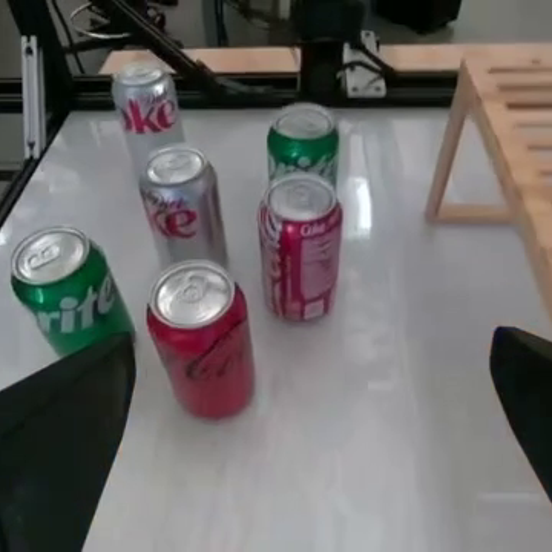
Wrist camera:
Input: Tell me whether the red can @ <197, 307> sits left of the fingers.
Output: yes
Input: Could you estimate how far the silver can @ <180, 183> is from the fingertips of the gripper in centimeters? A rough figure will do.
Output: 31
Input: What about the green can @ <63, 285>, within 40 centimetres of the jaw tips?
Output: yes
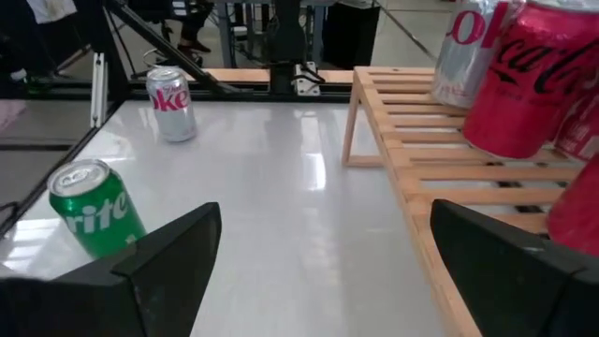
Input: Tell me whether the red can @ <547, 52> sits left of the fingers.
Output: no
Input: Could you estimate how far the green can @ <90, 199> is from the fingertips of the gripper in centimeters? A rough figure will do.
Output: 29
